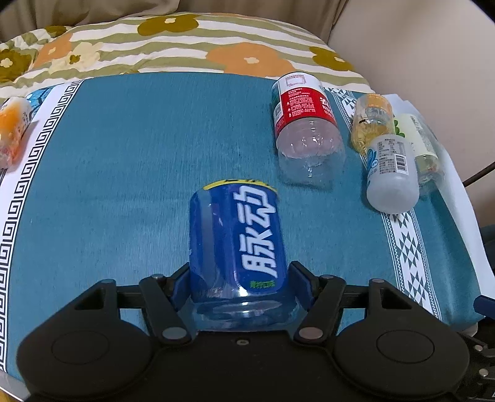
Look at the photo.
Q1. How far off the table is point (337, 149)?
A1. 4.4 centimetres.

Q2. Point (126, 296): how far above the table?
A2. 7.3 centimetres.

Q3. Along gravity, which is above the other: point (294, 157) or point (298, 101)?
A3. Point (298, 101).

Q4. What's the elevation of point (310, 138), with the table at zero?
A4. 4.8 centimetres.

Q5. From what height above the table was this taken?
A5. 17.6 centimetres.

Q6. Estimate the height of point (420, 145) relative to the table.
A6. 5.5 centimetres.

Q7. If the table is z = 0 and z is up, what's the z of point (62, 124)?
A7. 0.0 centimetres.

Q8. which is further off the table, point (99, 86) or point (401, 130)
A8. Point (401, 130).

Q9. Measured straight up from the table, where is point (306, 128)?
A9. 5.2 centimetres.

